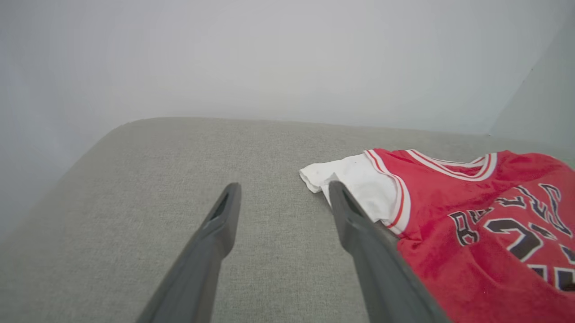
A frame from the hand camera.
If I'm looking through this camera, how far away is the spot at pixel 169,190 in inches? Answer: 11.0 inches
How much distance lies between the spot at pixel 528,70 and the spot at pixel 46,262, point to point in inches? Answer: 41.4 inches
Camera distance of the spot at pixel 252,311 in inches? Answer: 7.4 inches
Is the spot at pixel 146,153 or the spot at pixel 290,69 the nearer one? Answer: the spot at pixel 146,153
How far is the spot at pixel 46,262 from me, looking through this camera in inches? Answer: 8.1 inches
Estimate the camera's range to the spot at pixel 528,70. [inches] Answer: 23.0 inches
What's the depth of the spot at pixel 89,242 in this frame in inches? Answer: 8.8 inches
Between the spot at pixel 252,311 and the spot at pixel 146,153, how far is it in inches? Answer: 11.1 inches
